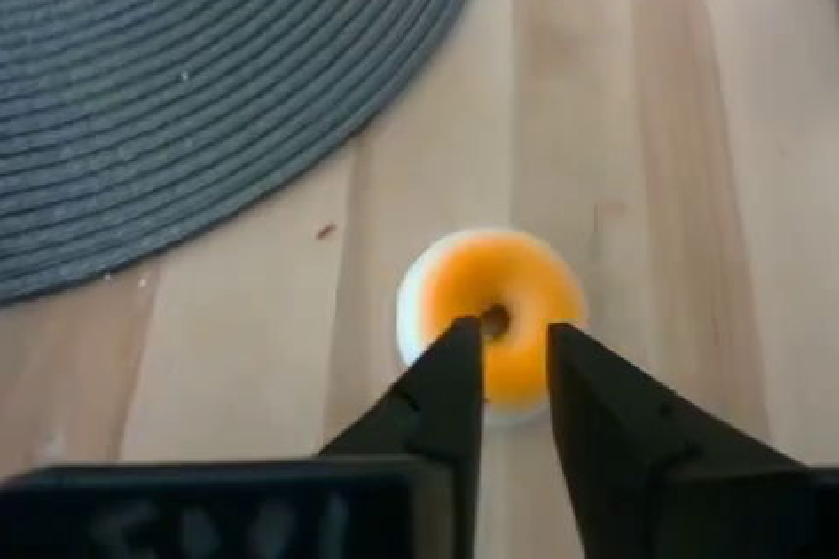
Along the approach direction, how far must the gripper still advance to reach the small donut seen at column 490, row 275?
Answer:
1.6 in
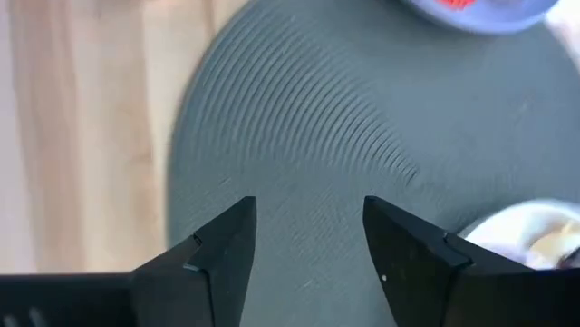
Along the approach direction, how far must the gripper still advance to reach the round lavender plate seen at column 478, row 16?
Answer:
6.0 in
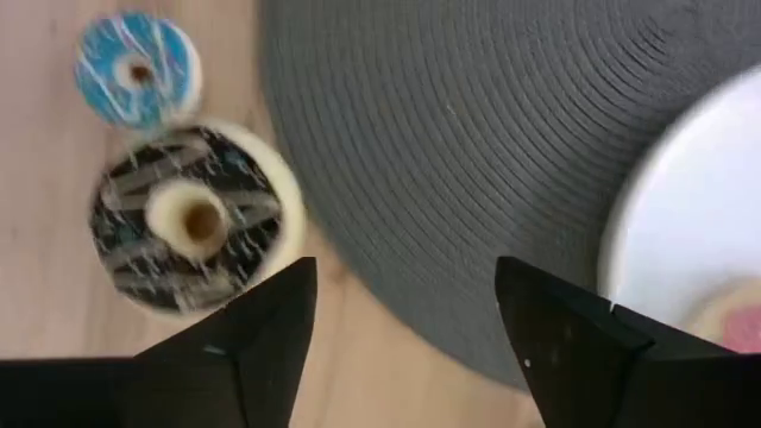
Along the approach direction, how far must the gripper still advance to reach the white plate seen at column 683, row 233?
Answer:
2.1 in
